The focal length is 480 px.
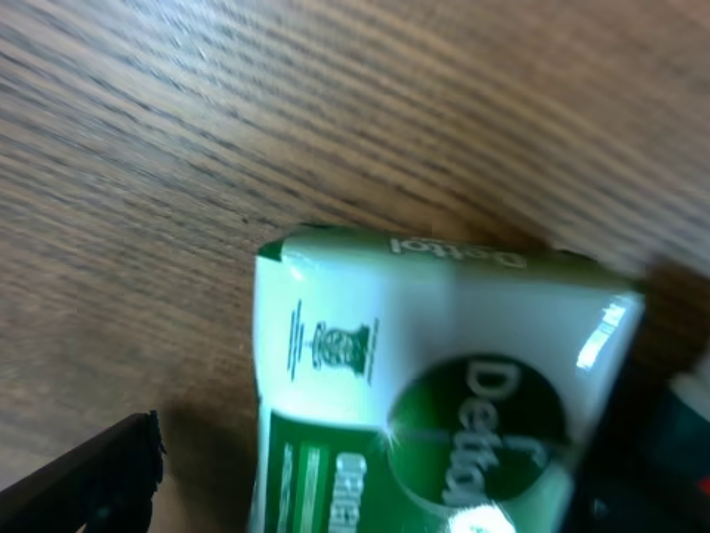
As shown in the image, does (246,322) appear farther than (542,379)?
Yes

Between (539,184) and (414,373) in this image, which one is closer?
(414,373)

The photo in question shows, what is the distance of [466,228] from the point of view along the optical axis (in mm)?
94

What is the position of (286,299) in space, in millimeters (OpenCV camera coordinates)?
(-10, 5, 70)

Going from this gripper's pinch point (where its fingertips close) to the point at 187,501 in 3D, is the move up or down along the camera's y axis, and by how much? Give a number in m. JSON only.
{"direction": "down", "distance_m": 0.021}

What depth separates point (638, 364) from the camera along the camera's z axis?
0.335ft

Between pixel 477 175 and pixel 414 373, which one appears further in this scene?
pixel 477 175

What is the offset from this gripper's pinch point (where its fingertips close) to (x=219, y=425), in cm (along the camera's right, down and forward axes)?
(-3.1, 0.2, 1.2)

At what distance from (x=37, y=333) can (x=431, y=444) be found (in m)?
0.09

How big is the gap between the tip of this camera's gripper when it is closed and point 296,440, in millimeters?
24

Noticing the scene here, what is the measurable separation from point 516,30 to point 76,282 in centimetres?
9.8

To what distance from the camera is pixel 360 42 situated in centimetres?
8.6

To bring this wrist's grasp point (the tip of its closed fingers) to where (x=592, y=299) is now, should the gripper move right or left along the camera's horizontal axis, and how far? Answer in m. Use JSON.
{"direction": "right", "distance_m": 0.034}

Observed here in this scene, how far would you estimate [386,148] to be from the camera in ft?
0.30

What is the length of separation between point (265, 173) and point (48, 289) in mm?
52

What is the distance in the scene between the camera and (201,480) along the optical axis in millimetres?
111

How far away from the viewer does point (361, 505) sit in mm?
77

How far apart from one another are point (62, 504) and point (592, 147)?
0.344 ft

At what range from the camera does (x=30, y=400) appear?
0.11m

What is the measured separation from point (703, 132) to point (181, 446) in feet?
0.41

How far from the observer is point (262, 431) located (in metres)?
0.08

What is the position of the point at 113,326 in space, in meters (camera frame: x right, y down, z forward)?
(-0.051, 0.013, 0.101)

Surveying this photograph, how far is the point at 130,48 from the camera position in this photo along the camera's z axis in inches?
3.41

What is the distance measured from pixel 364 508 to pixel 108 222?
0.07 meters

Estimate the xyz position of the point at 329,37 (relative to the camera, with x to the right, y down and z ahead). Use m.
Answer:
(-0.005, -0.041, 0.085)
